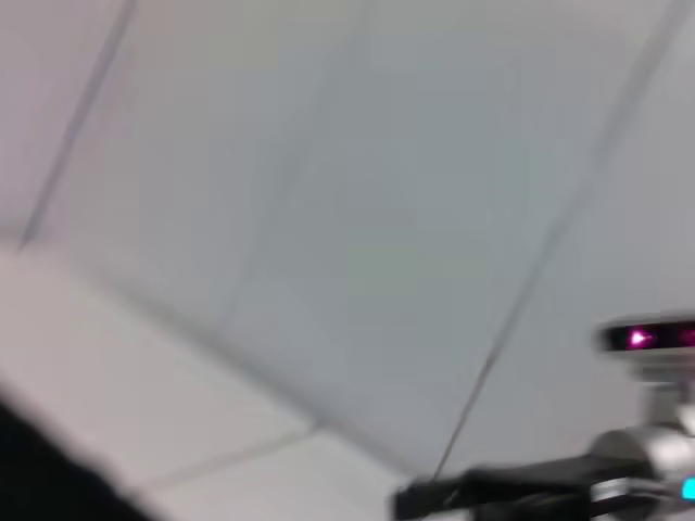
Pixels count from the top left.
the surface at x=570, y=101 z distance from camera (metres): 0.784
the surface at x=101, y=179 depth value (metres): 1.051
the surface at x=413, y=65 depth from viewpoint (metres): 0.862
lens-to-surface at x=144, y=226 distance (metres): 1.017
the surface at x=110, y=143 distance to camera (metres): 1.046
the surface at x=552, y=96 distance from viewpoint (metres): 0.792
